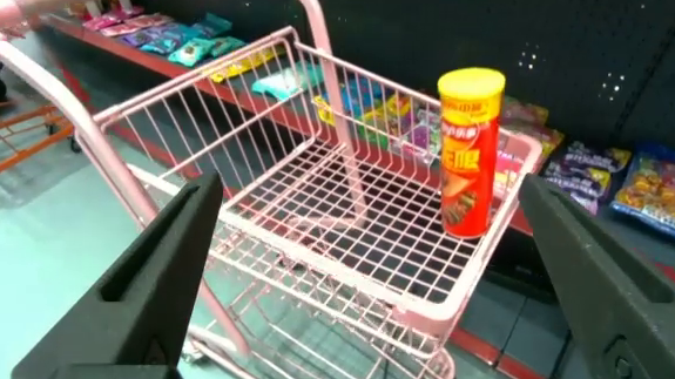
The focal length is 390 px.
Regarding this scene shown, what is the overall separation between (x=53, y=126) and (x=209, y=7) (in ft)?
3.620

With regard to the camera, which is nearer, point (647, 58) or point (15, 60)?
point (15, 60)

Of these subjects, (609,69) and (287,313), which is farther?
(287,313)

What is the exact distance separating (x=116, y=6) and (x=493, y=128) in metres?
1.647

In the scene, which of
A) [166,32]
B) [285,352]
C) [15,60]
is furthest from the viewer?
[166,32]

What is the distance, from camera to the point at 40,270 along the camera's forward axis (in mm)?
1285

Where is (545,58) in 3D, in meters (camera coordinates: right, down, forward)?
(0.437, -0.276, 0.799)

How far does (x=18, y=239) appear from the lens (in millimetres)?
1376

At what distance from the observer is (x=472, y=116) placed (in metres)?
0.403

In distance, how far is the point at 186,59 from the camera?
1156 millimetres

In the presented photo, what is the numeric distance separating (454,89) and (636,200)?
480 mm

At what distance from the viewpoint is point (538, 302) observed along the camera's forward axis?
37.92 inches

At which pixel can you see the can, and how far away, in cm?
(468, 155), 43.1 cm

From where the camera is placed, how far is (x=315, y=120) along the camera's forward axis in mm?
929

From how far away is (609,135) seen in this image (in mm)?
800

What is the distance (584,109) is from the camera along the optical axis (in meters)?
0.805

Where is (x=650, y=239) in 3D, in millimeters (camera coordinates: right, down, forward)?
(518, 83, 614)

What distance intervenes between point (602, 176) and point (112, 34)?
5.001 feet

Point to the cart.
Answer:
(193, 75)
